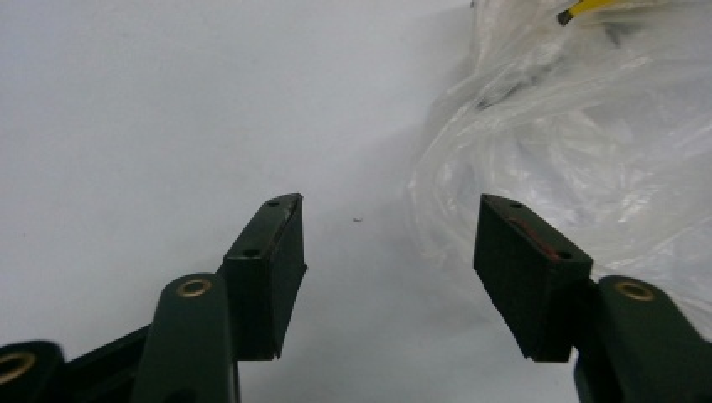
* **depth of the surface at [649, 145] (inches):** 7.3
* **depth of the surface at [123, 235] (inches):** 6.1
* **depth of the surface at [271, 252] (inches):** 2.9
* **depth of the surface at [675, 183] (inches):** 7.0
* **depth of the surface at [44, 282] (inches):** 5.7
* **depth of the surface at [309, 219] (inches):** 6.5
